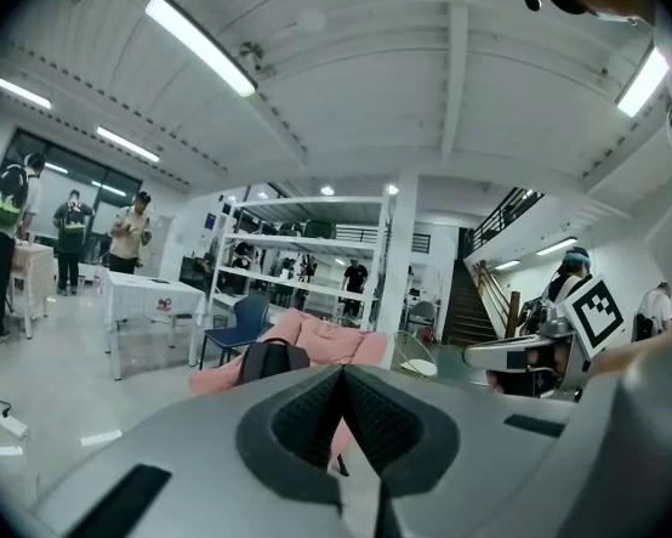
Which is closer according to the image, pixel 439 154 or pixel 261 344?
pixel 261 344

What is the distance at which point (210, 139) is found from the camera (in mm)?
2218

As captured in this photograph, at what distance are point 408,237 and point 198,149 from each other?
369.6 centimetres

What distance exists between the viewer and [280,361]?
692mm

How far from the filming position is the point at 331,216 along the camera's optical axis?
7.177 ft

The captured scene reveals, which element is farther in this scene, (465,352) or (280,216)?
(280,216)

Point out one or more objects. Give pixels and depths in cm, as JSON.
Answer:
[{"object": "backpack", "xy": [268, 358], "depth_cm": 68.1}]

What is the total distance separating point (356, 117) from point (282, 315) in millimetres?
2386

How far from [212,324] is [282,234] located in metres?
1.78

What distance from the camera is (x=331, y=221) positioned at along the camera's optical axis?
1.77 m

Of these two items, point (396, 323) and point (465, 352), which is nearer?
point (465, 352)

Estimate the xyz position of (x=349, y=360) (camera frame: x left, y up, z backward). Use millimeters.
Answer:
(-70, -462, -865)

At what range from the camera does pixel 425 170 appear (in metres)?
1.94

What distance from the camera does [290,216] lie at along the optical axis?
241.2 cm

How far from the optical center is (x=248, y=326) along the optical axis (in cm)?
167.9

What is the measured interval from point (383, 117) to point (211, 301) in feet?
9.85

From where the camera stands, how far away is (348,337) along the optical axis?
94.0 cm

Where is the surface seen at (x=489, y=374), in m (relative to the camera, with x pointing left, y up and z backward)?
(-0.198, -0.136, -0.173)
